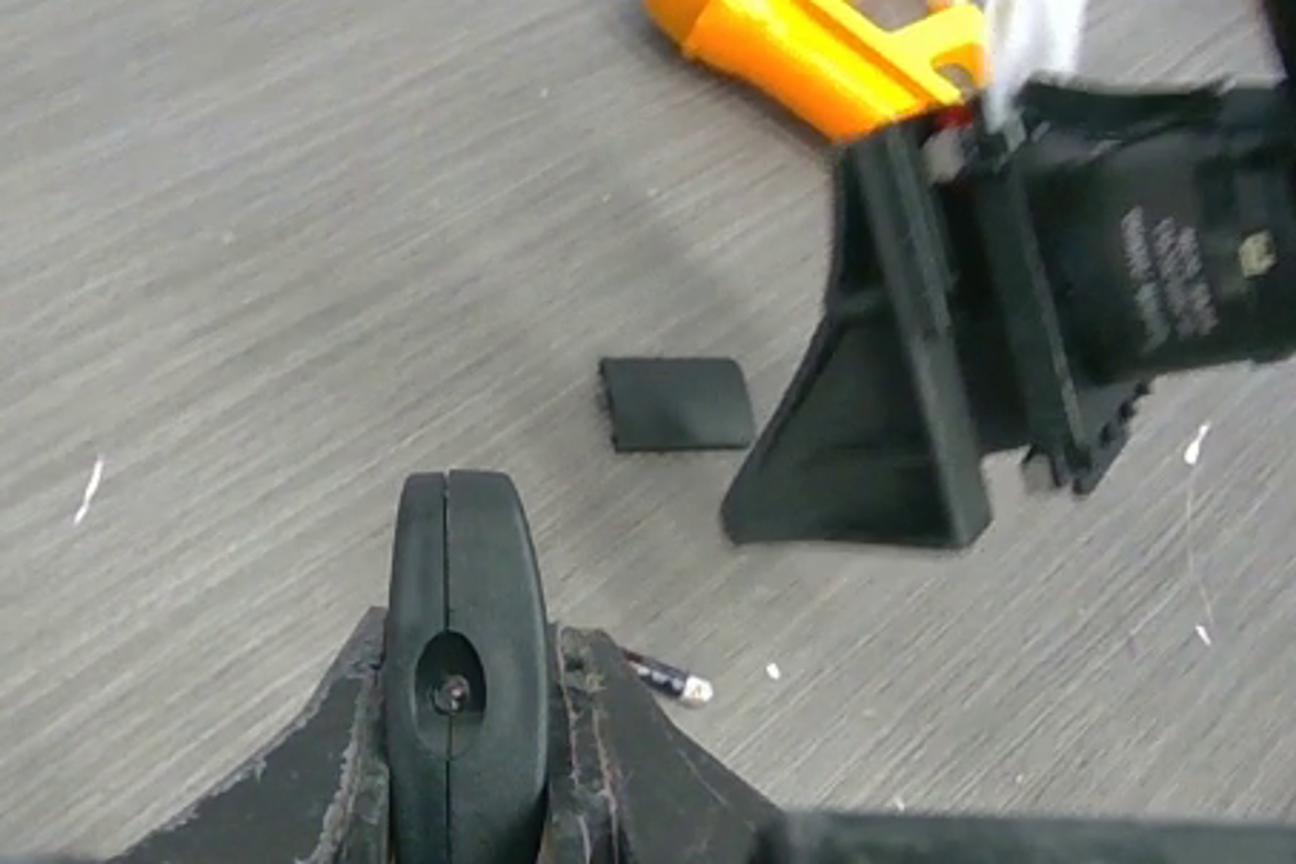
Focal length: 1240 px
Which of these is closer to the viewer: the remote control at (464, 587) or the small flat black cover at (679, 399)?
the remote control
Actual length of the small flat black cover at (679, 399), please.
2.3 in
